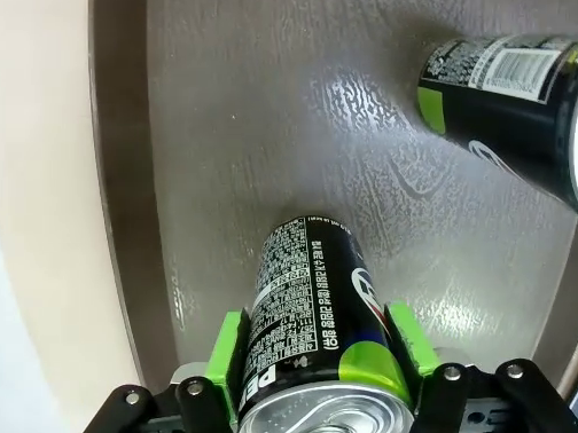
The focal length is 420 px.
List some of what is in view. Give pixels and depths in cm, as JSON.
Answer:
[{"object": "can", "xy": [311, 311], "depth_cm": 12.3}]

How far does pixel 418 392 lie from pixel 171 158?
152 millimetres

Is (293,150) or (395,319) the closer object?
(395,319)

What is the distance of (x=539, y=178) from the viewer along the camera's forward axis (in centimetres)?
9.9

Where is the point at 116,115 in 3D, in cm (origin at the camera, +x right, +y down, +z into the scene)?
(-7.7, -4.4, 17.0)

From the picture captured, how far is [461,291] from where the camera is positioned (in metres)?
0.23

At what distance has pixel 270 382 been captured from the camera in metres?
0.10

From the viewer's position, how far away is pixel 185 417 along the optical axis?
0.09 m

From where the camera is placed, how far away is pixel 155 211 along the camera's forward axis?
204mm

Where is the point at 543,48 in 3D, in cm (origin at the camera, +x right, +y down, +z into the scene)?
(7.1, -4.7, 9.4)

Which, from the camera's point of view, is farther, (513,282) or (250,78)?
(513,282)

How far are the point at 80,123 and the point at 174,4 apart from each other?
0.07 meters

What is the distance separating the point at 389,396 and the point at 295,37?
15.1 cm

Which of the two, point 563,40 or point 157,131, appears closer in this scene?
point 563,40

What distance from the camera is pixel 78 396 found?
26.5cm

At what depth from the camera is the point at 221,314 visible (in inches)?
9.12

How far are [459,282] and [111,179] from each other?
0.20 m

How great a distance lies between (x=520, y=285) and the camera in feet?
0.77
